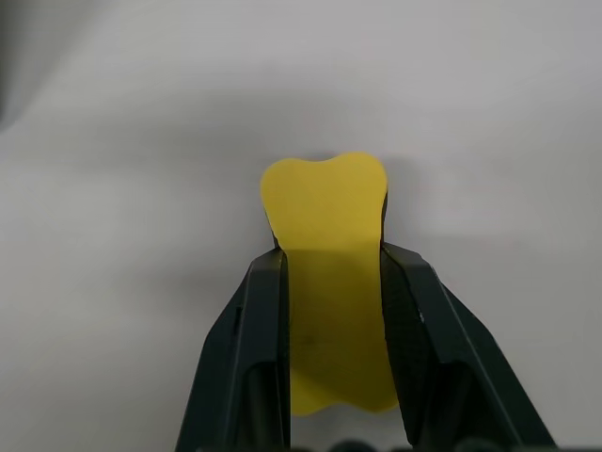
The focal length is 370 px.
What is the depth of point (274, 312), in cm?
6.7
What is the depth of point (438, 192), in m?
0.111
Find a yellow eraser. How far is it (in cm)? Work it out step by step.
Pixel: (324, 201)
Edges: (322, 161), (336, 403)
Apparent size = sqrt((336 - 322)^2 + (403 - 161)^2) = 242 px
Real size ≈ 5.9 cm
Distance = focal length * real size / apparent size = 370 * 5.9 / 242 = 9.0 cm
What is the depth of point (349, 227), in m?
0.093
